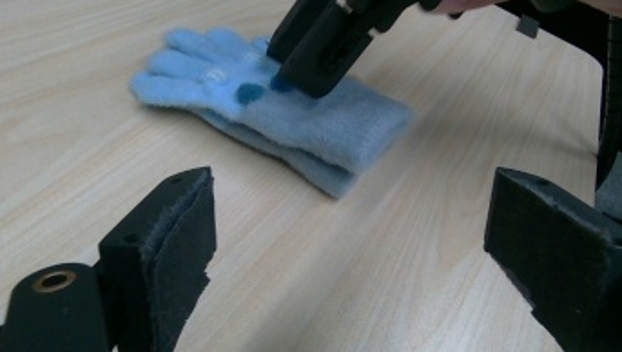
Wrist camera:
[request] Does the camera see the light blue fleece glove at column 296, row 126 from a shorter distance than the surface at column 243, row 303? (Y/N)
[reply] N
